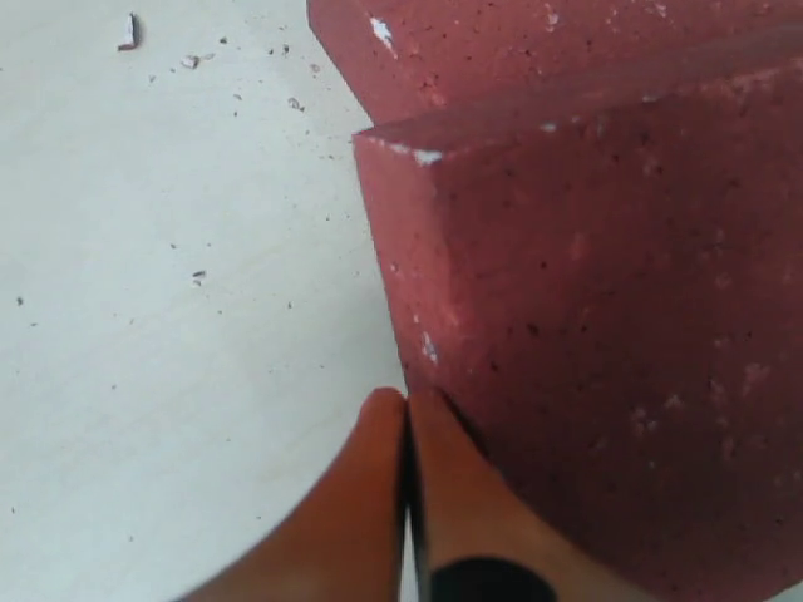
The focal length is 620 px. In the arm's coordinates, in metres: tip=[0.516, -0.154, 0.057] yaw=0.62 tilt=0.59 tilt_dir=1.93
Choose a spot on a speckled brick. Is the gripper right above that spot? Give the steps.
Speckled brick: at (590, 237)
Spot straight below the gripper: (365, 424)
Error right in the picture ≈ 0.022 m
Error up in the picture ≈ 0.031 m
Picture right, in the arm's axes = (cos(yaw), sin(yaw)) = (cos(0.62), sin(0.62)) = (0.814, 0.581)
Picture up, in the arm's axes = (-sin(yaw), cos(yaw)) = (-0.581, 0.814)
Move = error right × picture right + error up × picture up = 0.022 × (0.814, 0.581) + 0.031 × (-0.581, 0.814) = (0.000, 0.038) m
New position = tip + move = (0.516, -0.154) + (0.000, 0.038) = (0.516, -0.116) m
Length of the move = √(0.000² + 0.038²) = 0.038 m
Lined up (within 0.02 m)? 0.038 ≥ 0.02, so no
